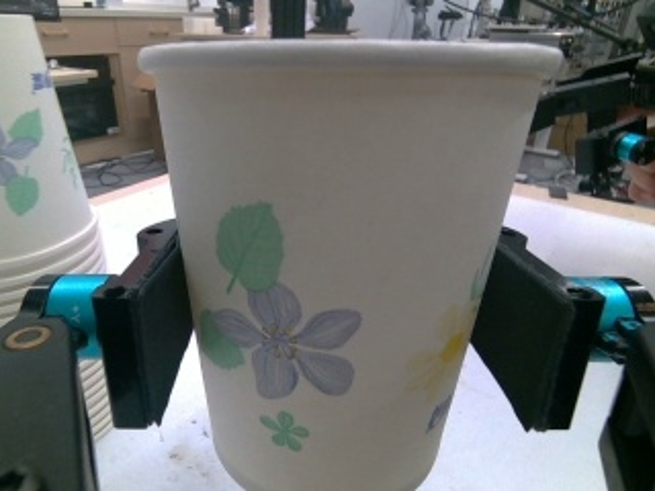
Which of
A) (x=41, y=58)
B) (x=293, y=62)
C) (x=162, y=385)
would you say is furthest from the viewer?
(x=41, y=58)

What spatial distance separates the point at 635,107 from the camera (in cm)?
33.1

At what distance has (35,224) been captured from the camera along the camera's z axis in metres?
0.151

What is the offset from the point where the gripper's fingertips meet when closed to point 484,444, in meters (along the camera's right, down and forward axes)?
(0.076, 0.089, 0.106)

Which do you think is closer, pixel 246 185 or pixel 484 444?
pixel 246 185

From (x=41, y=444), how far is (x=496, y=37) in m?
1.681

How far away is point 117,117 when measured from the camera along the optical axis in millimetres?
2619

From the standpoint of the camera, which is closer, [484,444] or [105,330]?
[105,330]

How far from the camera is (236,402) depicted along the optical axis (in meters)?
0.082

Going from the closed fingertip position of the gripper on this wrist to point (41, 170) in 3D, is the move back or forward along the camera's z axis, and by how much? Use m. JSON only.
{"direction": "forward", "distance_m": 0.036}

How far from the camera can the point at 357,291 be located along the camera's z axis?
6.6 centimetres

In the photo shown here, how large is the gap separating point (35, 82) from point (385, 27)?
5178 mm

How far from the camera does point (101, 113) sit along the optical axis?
254.9 centimetres

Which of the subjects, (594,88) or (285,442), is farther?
(594,88)

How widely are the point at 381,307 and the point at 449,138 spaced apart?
1.03 inches

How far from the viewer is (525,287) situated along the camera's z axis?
82 mm

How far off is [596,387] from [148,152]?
294.5 cm

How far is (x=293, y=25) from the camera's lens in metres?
1.324

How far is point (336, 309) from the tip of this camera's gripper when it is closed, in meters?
0.047

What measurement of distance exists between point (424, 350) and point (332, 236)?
0.094 feet

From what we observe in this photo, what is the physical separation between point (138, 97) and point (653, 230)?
2819 mm

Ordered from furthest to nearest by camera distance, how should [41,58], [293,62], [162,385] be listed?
1. [41,58]
2. [162,385]
3. [293,62]

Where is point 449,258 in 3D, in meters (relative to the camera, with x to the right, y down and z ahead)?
(0.018, 0.002, 0.070)

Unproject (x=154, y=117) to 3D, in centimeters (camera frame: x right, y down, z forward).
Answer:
(-103.2, -76.3, 255.5)

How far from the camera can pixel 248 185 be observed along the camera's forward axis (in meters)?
0.061

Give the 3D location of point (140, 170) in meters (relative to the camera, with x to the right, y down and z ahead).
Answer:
(-1.082, -0.432, 2.469)

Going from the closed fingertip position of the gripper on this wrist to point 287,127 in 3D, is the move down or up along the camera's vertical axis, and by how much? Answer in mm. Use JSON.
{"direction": "up", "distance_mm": 22}
